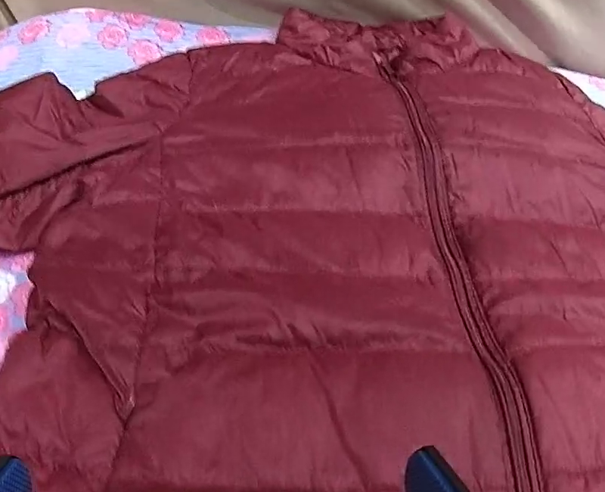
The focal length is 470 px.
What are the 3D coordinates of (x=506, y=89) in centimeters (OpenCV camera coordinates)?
(21.2, -16.4, 42.5)

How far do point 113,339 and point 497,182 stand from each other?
0.294m

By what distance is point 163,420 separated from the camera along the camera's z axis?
0.186 metres

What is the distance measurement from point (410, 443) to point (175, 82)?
1.217ft

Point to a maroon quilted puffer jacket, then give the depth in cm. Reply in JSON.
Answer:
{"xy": [330, 296], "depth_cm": 25.0}

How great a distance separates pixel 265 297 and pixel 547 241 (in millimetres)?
203

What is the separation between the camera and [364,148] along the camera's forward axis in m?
0.356

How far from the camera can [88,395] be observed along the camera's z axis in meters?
0.193

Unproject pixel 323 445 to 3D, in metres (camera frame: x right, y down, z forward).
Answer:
(0.011, 0.081, 0.180)

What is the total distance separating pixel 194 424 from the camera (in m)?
0.185

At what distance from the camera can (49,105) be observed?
33.2 cm

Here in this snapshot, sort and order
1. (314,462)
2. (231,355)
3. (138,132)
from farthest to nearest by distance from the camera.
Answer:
1. (138,132)
2. (231,355)
3. (314,462)

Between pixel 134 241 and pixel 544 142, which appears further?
pixel 544 142

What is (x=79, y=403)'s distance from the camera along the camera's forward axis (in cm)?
18.9

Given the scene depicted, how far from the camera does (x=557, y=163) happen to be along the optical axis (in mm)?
357

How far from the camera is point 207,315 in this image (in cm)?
23.5

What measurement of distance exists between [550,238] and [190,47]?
393 mm

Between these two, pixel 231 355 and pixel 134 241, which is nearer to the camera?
pixel 231 355
